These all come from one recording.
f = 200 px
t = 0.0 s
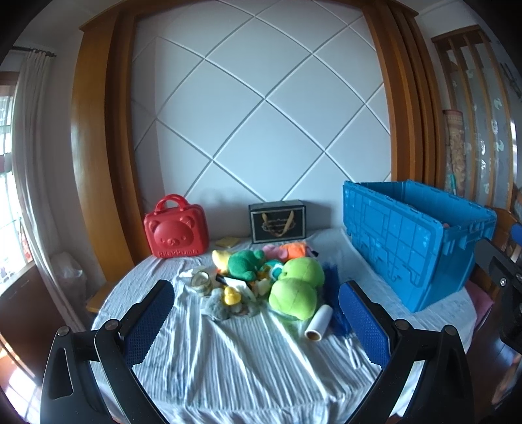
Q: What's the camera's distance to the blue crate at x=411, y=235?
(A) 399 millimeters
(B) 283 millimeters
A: A
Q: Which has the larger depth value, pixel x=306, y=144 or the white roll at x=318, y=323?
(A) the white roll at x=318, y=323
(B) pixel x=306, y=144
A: B
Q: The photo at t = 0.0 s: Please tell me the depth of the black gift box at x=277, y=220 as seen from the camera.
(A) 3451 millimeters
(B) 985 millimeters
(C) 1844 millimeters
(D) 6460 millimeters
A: B
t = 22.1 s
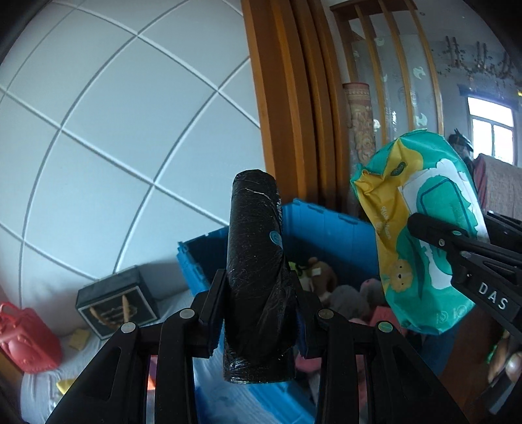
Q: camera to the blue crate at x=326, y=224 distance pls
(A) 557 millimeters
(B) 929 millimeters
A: A
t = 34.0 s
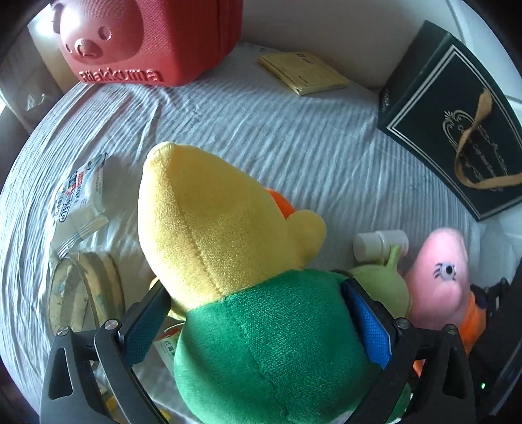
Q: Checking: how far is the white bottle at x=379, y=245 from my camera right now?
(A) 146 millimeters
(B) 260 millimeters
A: A
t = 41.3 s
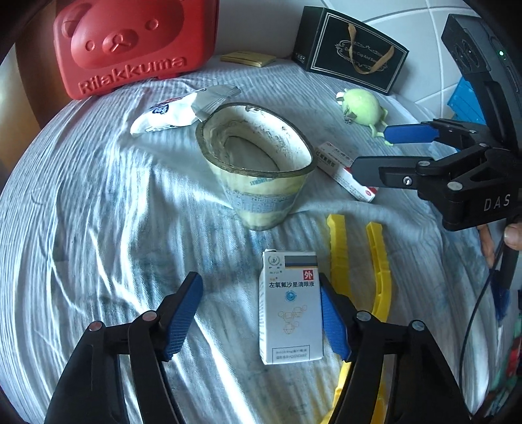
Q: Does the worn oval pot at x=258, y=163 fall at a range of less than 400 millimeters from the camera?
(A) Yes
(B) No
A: A
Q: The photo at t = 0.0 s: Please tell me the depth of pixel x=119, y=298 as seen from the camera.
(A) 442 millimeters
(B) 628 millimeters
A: B
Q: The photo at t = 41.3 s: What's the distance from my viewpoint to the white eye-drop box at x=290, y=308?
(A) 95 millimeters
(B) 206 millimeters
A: A
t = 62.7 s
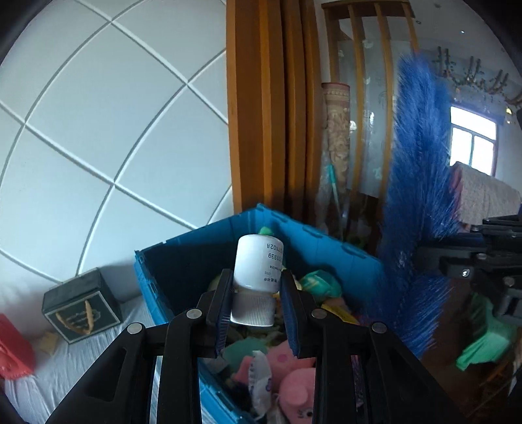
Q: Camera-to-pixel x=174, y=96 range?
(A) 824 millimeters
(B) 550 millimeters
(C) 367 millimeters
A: B
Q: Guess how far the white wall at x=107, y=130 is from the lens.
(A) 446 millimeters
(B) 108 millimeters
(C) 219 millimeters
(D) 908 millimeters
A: A
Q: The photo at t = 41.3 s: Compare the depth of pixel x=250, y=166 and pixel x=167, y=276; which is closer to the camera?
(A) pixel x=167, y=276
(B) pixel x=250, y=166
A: A
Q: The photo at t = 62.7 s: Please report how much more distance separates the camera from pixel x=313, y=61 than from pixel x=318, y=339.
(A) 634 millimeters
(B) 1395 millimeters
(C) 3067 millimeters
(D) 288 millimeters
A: A
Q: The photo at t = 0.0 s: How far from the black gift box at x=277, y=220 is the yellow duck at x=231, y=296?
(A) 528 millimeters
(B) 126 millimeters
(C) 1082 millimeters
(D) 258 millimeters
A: A
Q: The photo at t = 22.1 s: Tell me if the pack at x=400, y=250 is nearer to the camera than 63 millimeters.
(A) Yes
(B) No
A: B
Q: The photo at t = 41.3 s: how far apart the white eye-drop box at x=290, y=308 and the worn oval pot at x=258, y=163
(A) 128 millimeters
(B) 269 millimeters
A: A
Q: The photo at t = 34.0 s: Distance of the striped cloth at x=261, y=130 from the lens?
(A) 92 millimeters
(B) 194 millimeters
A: B
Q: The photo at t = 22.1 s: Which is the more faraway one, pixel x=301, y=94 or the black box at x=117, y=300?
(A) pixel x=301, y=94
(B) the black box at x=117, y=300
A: A
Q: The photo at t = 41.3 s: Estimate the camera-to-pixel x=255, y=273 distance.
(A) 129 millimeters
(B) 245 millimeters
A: A
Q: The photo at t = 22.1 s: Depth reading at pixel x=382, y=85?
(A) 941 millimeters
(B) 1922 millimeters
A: A
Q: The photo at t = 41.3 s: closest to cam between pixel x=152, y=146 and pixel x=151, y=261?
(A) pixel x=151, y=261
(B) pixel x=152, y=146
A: A
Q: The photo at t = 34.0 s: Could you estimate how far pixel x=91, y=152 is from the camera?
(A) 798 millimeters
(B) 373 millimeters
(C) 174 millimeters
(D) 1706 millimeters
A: C
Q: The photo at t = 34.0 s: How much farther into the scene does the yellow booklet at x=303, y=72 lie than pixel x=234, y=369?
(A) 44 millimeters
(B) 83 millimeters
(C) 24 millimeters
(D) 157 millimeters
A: D
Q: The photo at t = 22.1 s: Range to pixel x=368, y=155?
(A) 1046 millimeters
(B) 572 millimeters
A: A
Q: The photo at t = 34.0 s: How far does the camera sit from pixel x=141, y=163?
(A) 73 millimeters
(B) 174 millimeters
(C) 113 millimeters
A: B
